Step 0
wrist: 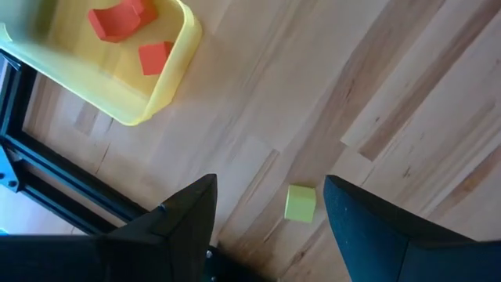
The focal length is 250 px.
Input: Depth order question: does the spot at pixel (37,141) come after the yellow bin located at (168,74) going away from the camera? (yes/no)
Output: Yes.
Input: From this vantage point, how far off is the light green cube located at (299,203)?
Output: About 11 inches.
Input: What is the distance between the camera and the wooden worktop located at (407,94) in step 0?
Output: About 10 inches.
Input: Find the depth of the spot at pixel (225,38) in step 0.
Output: About 11 inches.
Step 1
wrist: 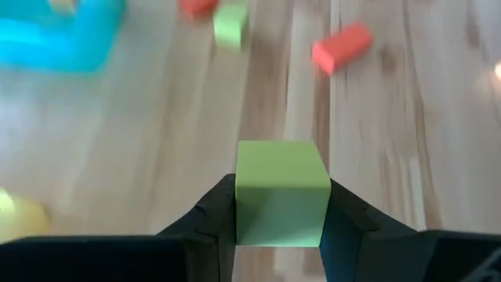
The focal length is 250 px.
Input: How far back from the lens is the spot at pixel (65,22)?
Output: About 11 inches.
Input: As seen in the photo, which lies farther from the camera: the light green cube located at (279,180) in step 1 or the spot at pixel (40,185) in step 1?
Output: The spot at pixel (40,185) in step 1.
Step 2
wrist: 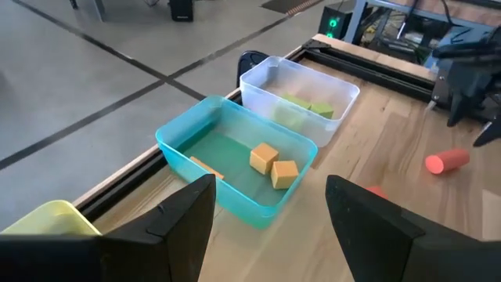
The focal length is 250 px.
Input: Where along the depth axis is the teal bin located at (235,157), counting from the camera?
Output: About 16 inches.
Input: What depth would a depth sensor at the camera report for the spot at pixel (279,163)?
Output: About 14 inches.
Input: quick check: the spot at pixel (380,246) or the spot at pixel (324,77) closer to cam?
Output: The spot at pixel (380,246).
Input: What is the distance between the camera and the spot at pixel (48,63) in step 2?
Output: About 88 inches.
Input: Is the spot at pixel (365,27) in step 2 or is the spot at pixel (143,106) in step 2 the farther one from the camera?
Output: The spot at pixel (365,27) in step 2.
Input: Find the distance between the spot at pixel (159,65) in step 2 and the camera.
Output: About 92 inches.
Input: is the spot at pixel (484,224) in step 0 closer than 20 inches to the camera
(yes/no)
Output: Yes.
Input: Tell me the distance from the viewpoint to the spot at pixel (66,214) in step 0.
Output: About 14 inches.
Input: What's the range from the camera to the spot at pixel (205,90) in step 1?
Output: About 10 inches.
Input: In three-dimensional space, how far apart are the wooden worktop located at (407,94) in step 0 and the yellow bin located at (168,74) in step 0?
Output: About 9 inches.
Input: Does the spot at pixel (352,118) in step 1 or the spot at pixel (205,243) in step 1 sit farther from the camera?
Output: The spot at pixel (352,118) in step 1.
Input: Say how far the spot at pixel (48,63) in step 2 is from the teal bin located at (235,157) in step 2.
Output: About 105 inches.
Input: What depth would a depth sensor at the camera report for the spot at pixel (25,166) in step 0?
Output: About 14 inches.
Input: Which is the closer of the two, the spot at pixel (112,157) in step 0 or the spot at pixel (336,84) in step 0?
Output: The spot at pixel (336,84) in step 0.
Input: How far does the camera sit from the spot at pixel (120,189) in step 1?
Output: About 9 inches.
